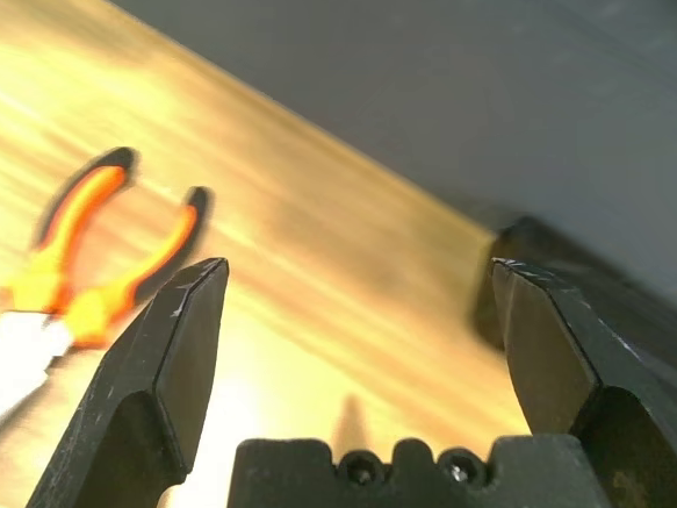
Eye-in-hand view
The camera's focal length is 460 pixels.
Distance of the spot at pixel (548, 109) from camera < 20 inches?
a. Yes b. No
a.

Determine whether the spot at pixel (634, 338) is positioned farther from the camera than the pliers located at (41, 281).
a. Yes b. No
a.

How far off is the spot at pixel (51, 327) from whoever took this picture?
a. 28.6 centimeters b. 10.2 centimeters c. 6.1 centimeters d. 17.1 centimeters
d.

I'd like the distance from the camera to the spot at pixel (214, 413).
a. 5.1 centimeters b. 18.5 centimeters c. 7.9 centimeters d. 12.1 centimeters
b.

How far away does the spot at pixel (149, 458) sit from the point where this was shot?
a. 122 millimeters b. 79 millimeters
b.

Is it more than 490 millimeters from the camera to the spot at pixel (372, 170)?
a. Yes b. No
b.

